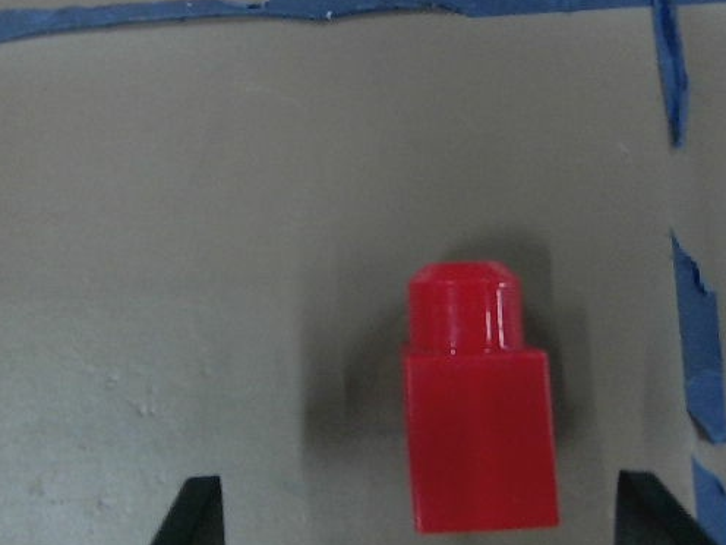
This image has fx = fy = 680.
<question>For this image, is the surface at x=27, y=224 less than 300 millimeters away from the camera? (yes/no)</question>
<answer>Yes</answer>
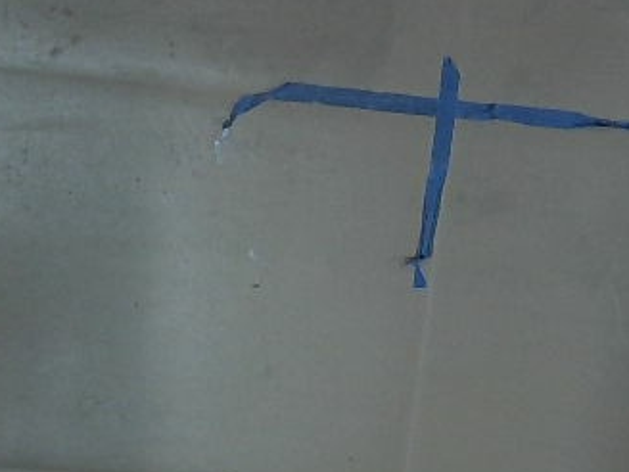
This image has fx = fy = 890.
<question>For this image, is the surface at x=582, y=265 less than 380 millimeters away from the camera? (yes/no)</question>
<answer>No</answer>
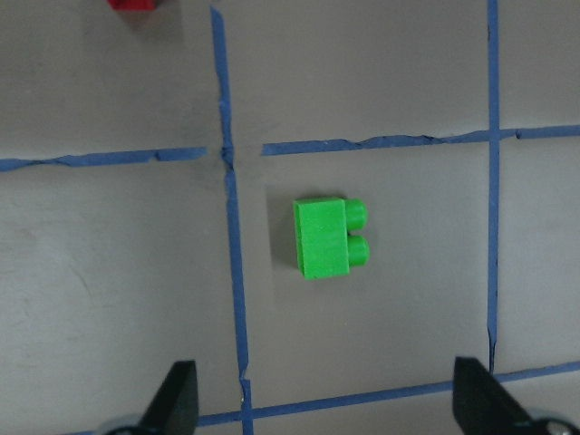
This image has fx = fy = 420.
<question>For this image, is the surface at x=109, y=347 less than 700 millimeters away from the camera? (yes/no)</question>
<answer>Yes</answer>
